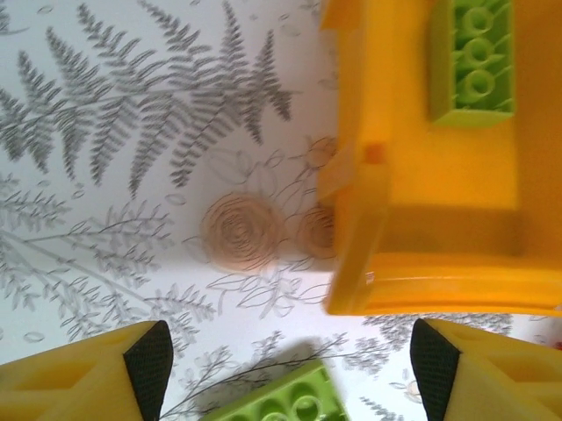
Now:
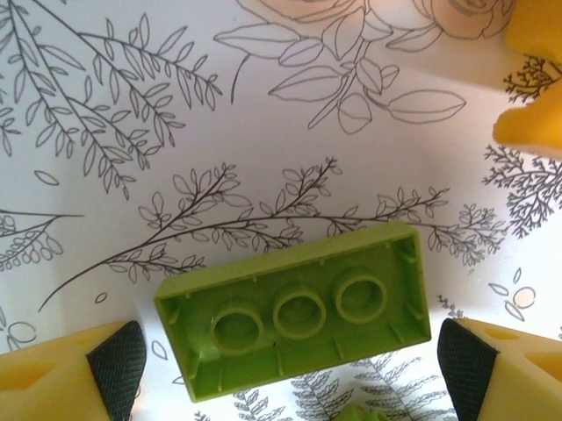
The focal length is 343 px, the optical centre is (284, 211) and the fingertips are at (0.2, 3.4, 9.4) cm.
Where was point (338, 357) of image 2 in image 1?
out of view
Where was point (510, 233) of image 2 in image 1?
[392, 349]
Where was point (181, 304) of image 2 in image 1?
out of view
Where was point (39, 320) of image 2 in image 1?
out of view
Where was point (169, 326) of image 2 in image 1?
out of view
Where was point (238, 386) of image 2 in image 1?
out of view
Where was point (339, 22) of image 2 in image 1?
[265, 266]
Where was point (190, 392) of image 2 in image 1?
out of view
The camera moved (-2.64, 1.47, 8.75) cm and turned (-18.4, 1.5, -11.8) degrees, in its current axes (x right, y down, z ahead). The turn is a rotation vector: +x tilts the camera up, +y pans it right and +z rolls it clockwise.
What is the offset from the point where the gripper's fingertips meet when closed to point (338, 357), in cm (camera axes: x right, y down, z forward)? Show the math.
Match in image 1: out of view, so can't triangulate
Depth ≈ 9.1 cm
Right of the camera = (x - centre x) × depth / focal length = (338 - 284) × 9.1 / 343 = 1.4 cm
Down from the camera = (y - centre y) × depth / focal length = (357 - 211) × 9.1 / 343 = 3.9 cm
Offset = (right, down, depth) - fingertips = (1.4, 3.9, 9.1) - (0.2, 3.4, 9.4) = (1.2, 0.5, -0.3) cm
Between the fingers? yes
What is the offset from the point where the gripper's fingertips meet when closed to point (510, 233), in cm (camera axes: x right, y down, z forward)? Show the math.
Match in image 1: (392, 349)
Lens distortion: small
Without the rotation = (392, 349) rotated by (18.4, -1.5, 11.8) degrees = (357, 248)
Parallax in x = 357 - 510 = -153 px
Pixels from centre = 357 - 284 = 73 px
Depth = (focal length × move right - pixels from centre × move ahead) / parallax = (343 × (-2.64) - 73 × 8.75) / (-153) = (-905.52 - 638.75) / (-153) = -1544.27 / (-153) = 10.1 cm
Right of the camera ≈ 6.8 cm
Down from the camera ≈ 0.7 cm
Offset = (right, down, depth) - fingertips = (6.8, 0.7, 10.1) - (0.2, 3.4, 9.4) = (6.6, -2.7, 0.7) cm
Between the fingers? no
